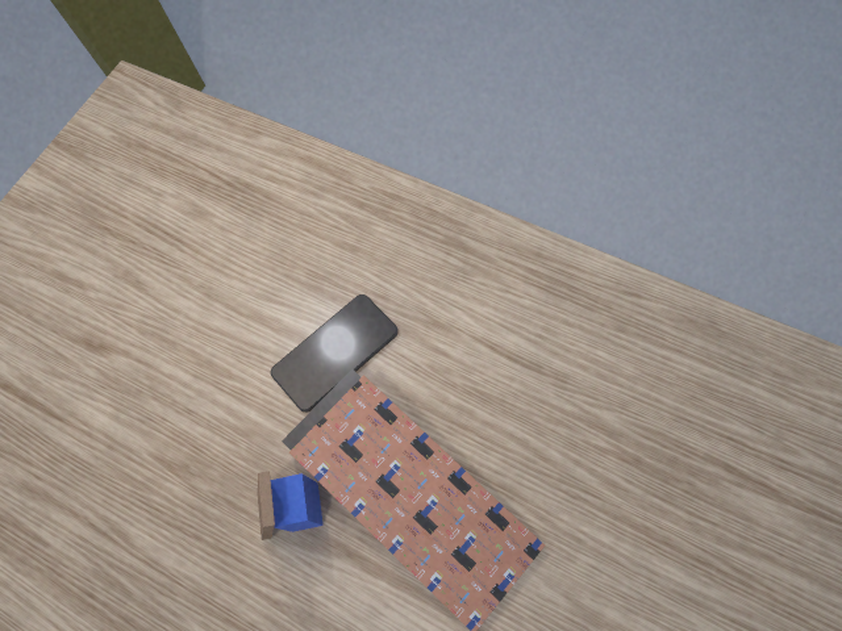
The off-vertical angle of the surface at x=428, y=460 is 79 degrees.
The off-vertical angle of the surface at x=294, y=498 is 90 degrees.
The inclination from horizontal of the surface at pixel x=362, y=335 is 0 degrees.
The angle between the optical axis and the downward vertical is 23 degrees.
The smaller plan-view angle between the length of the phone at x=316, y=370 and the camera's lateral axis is 42 degrees.
